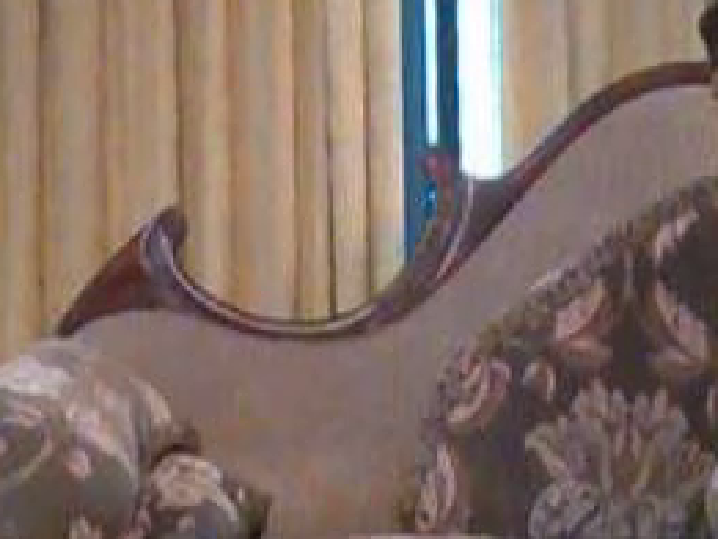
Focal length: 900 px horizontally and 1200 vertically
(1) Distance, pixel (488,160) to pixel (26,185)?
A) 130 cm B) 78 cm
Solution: A
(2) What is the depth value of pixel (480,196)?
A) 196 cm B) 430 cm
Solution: A
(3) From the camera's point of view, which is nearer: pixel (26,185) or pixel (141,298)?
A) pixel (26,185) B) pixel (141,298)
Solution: B
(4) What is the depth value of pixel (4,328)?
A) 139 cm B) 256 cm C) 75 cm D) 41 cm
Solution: B
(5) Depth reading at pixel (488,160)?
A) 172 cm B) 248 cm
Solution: B
